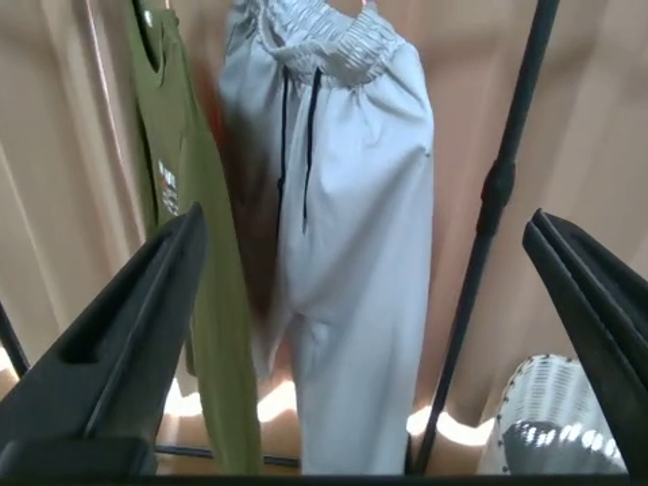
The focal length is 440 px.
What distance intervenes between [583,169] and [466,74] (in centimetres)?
26.5

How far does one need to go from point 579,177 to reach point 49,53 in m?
0.866

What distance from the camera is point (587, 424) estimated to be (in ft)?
2.602

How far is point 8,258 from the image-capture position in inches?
38.77

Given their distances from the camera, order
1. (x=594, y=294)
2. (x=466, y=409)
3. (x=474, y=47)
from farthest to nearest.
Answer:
1. (x=466, y=409)
2. (x=474, y=47)
3. (x=594, y=294)

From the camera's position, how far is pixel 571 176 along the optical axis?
2.353 ft

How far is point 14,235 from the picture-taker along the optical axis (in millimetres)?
935

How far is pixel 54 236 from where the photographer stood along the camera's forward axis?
0.931 m

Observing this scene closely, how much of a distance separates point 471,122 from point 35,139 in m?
0.747

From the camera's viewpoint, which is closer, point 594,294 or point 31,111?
point 594,294

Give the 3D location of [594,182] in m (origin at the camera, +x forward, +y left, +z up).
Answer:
(0.730, -0.462, 0.102)

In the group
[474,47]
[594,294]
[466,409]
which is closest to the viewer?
[594,294]

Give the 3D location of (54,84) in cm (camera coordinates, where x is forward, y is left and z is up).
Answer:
(70.8, 42.7, 25.2)

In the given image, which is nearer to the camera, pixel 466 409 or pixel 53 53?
pixel 53 53

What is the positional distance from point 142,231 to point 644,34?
898 millimetres

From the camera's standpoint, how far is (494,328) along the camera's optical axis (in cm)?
91.6

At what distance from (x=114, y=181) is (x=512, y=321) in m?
0.831

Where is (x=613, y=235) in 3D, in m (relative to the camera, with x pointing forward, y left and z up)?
(0.783, -0.532, 0.014)

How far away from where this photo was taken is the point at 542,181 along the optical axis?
0.722 meters

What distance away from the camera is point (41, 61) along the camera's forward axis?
686 mm

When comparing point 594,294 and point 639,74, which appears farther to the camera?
point 639,74

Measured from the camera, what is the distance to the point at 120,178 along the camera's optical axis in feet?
2.656

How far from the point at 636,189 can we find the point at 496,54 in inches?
14.53
